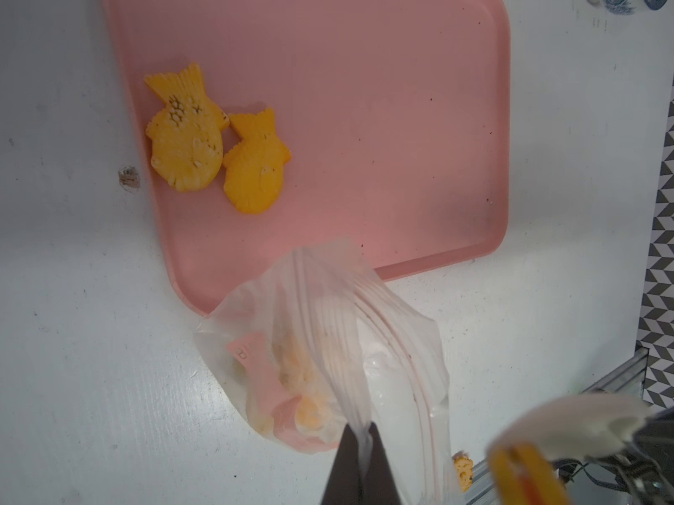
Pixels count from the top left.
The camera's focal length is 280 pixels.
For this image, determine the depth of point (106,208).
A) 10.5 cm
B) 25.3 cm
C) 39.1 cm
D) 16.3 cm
D) 16.3 cm
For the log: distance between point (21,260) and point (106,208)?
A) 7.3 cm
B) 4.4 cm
B) 4.4 cm
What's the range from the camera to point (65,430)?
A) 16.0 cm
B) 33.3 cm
A) 16.0 cm
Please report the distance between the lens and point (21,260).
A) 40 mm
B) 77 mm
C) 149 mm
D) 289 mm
C) 149 mm
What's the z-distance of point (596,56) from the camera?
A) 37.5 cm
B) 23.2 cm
A) 37.5 cm
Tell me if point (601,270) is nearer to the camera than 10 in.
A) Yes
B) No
B) No
